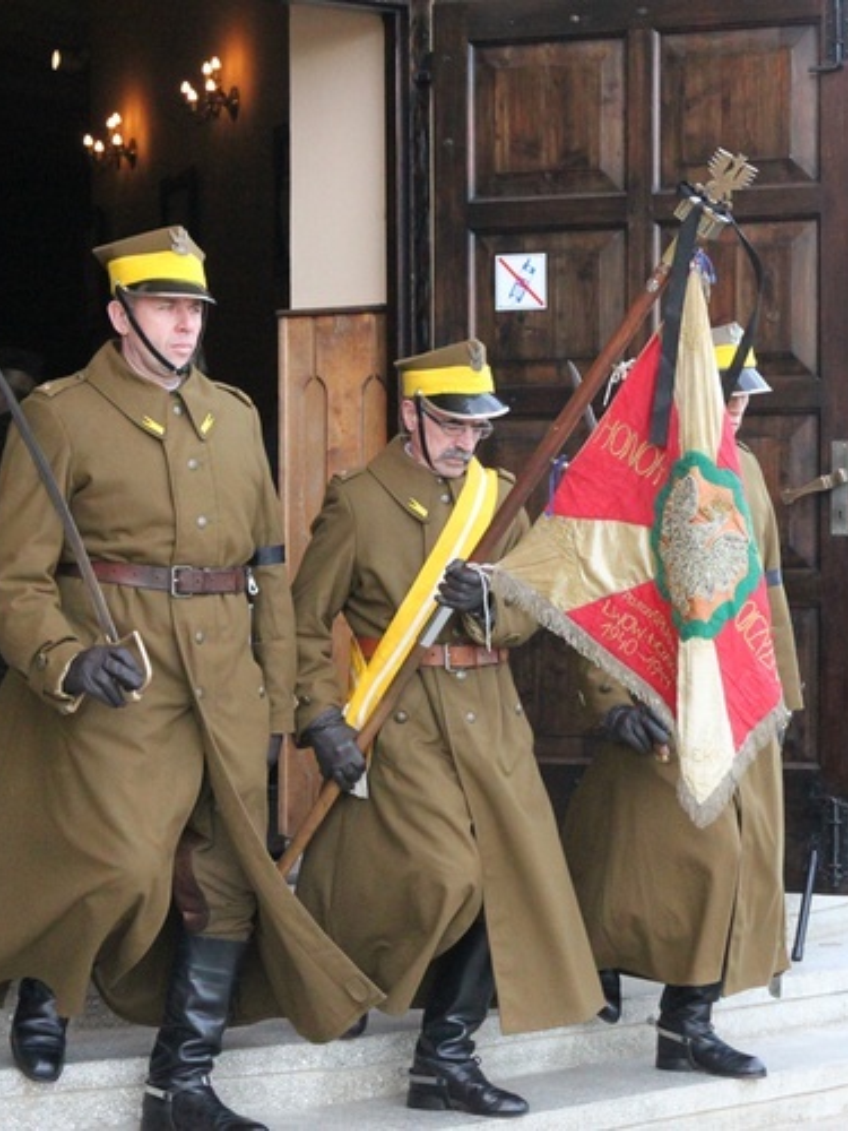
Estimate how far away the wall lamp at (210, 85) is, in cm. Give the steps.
Edges: (201, 63), (235, 119)
True size ≈ 32.9 cm
Apparent size = √((235 - 201)² + (119 - 63)²) = 66 px
Focal length ≈ 2090 px
Distance from the camera = focal length · true size / apparent size = 2090 · 32.9 / 66 = 1041.8 cm
